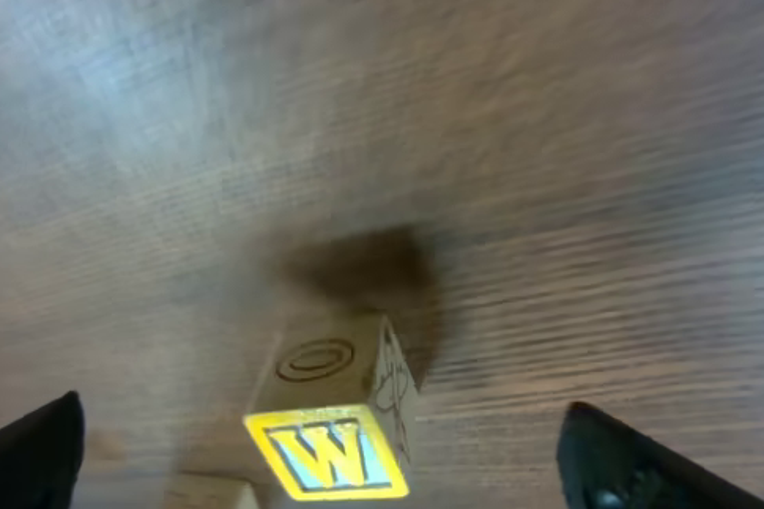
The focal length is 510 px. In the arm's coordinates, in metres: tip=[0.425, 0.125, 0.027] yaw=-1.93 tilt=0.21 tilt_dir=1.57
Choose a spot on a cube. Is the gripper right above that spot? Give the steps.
Cube: at (334, 405)
Going straight down, the gripper lands at: (332, 378)
Gap right in the image ≈ 0.002 m
Gap up in the image ≈ -0.002 m
Image right, in the arm's axes = (cos(yaw), sin(yaw)) = (cos(-1.93), sin(-1.93)) = (-0.352, -0.936)
Image up, in the arm's axes = (-sin(yaw), cos(yaw)) = (0.936, -0.352)
Move = gap right × image right + gap up × image up = 0.002 × (-0.352, -0.936) + (-0.002) × (0.936, -0.352) = (-0.003, -0.001) m
Target = tip + move = (0.425, 0.125) + (-0.003, -0.001) = (0.422, 0.124) m
Distance to move = √((-0.003)² + (-0.001)²) = 0.003 m
Lined up (within 0.02 m)? 0.003 < 0.02, so yes
